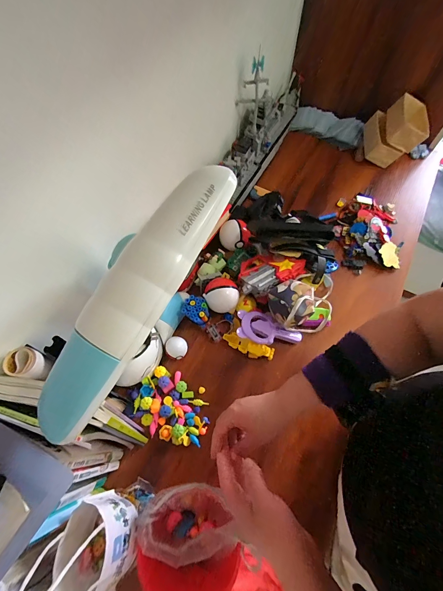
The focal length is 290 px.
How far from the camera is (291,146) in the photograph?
35.99 inches

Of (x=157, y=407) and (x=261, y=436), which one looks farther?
(x=157, y=407)

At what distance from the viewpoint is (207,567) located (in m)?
0.384

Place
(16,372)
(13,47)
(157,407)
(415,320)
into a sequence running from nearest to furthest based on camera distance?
(415,320)
(16,372)
(157,407)
(13,47)

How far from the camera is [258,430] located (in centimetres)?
41.2

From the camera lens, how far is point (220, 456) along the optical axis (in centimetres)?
40.8

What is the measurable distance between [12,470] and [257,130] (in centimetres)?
84.3

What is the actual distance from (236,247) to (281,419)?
0.398 meters

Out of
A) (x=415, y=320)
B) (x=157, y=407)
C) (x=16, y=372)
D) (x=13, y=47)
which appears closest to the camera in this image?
(x=415, y=320)

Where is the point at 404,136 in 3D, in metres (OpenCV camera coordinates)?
(0.501, -0.434, 0.786)

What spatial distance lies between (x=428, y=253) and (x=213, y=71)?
1077 millimetres

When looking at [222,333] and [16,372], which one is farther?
[222,333]

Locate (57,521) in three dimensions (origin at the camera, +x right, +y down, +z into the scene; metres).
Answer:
(-0.209, 0.288, 0.366)

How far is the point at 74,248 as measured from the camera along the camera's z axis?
2.873 feet

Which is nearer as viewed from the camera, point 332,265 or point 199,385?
point 199,385

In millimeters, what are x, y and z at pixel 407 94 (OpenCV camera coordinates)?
(494, -534, 763)

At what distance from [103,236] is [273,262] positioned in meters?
0.602

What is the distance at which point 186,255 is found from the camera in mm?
260

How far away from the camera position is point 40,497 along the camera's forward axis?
0.287 metres

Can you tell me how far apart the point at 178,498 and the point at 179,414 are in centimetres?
16.3

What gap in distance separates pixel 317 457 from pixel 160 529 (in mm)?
307

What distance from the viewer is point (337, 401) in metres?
0.417

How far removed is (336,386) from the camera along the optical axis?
410mm
